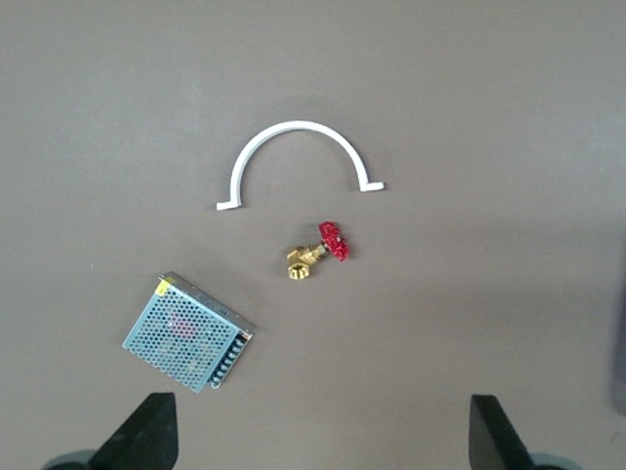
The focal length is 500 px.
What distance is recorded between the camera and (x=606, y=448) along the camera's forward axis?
61.7cm

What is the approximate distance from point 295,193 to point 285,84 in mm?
131

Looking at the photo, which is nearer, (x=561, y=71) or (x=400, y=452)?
(x=561, y=71)

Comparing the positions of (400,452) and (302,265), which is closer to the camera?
(302,265)

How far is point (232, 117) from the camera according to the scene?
0.611 m

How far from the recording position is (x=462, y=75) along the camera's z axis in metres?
0.580

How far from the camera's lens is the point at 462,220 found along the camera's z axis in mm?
600

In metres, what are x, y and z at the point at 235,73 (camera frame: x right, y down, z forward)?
(-0.092, -0.193, 0.605)

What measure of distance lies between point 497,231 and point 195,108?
0.398 meters

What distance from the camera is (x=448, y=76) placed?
1.910 feet

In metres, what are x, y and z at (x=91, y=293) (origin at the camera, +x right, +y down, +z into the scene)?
(-0.279, 0.074, 0.653)

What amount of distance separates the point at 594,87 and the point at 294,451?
592 mm

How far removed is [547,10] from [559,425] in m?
0.518

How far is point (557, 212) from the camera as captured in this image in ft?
1.931

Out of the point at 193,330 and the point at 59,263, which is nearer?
the point at 193,330

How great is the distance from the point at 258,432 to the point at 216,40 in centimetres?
49.4

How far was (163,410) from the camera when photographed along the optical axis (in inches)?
5.70

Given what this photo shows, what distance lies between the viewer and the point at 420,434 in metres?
0.637

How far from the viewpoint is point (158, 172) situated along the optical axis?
0.627m

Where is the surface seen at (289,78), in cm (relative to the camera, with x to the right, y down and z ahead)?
(-2.8, -18.7, 59.9)

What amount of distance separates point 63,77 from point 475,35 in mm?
498
